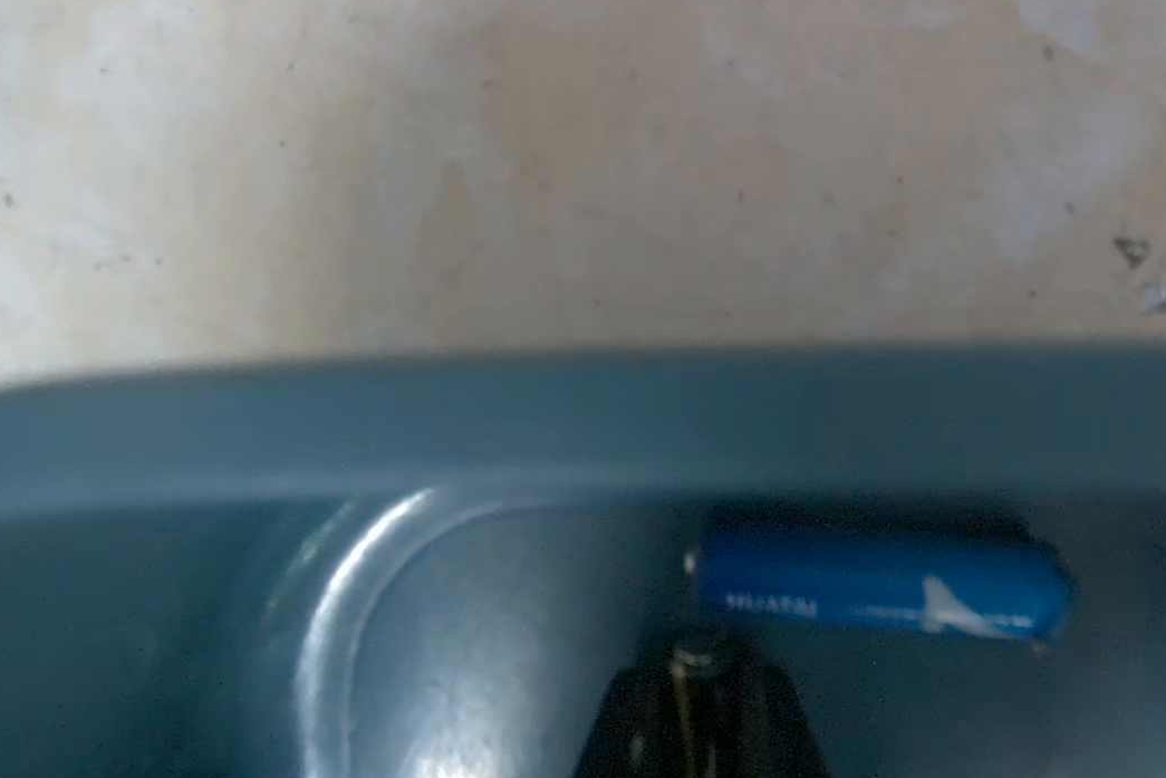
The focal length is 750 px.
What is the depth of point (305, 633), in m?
0.09
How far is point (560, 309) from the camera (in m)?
0.09
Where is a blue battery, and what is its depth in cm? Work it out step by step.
Pixel: (877, 588)
Edge pixels: (693, 566), (1074, 594)
Size in the image = √((1074 − 693)² + (594 − 566)²) = 382 px
Physical size ≈ 4.1 cm
Depth = focal length × physical size ÷ size in the image = 750 × 4.1 ÷ 382 = 8.0 cm
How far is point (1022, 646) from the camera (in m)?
0.09
